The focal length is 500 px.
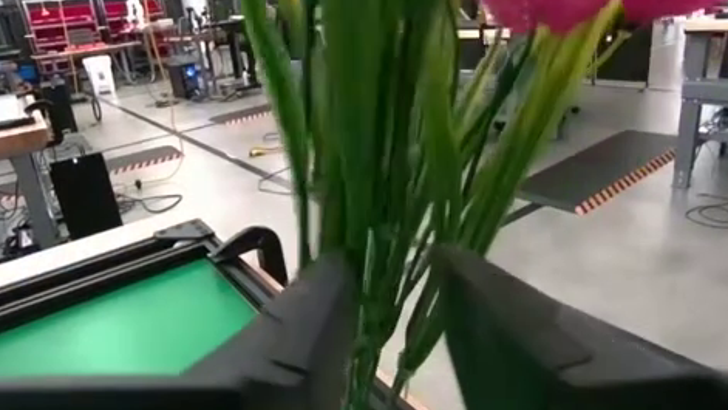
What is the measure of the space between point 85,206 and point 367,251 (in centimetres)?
241.8

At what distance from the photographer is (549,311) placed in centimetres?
7.5

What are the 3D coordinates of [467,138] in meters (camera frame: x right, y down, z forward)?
(0.021, -0.014, 0.105)

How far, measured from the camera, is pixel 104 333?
46.1cm

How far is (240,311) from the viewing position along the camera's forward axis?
18.78 inches

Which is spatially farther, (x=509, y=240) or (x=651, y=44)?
(x=651, y=44)

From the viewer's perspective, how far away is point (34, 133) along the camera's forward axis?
1533 mm

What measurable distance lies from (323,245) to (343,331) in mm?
22

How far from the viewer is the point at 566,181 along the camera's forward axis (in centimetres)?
281.3

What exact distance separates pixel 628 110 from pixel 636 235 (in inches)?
83.89

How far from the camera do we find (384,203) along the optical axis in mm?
105

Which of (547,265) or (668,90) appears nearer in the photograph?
(547,265)

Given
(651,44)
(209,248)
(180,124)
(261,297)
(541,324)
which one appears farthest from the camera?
(180,124)

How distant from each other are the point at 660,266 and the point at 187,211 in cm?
238.6

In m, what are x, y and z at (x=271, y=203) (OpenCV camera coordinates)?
(-0.544, -0.011, 2.917)

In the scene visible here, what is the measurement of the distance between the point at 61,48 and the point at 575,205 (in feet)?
14.808

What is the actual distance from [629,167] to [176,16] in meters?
4.120

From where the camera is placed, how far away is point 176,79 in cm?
518.3

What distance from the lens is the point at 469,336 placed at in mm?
88

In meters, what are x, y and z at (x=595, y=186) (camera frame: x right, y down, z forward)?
(1.229, -0.101, 2.726)

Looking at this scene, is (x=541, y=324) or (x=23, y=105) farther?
(x=23, y=105)

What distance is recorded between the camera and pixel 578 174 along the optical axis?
291.1 cm

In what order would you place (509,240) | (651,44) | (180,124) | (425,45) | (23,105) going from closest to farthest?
1. (425,45)
2. (23,105)
3. (509,240)
4. (651,44)
5. (180,124)
